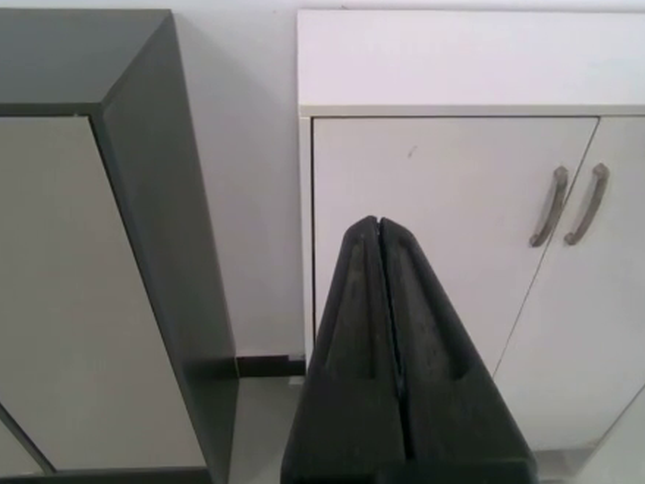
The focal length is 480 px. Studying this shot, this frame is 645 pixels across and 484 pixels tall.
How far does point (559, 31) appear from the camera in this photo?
658 millimetres

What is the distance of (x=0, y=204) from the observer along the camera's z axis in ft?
1.68

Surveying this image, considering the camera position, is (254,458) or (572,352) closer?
(572,352)

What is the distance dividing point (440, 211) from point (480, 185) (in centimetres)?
5.1

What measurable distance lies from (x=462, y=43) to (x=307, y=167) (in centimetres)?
27.6

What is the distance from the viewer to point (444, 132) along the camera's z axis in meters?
0.47

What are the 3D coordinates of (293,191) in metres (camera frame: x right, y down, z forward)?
(-0.053, -0.094, 0.913)

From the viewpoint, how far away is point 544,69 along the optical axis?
0.54 m

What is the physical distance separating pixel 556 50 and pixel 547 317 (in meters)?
0.35

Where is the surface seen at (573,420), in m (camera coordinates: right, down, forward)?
(0.469, 0.333, 0.878)

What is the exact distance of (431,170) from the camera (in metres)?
0.50

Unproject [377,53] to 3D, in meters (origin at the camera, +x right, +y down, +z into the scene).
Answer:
(0.063, -0.217, 0.562)

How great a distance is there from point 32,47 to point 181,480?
0.81 meters

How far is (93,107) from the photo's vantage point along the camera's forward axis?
0.45m

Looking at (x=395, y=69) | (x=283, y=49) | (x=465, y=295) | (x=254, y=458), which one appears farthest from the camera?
(x=254, y=458)

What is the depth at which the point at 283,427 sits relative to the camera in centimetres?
118.6

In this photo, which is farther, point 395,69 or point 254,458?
point 254,458

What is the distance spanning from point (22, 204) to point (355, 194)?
0.34 m

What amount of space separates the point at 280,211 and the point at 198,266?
196mm

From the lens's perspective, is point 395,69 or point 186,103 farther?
point 186,103

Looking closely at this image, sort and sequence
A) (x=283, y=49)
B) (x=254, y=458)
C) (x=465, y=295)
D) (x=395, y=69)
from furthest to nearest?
(x=254, y=458), (x=283, y=49), (x=465, y=295), (x=395, y=69)

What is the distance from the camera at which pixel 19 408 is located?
0.77 m

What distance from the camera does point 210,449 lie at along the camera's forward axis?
35.57 inches
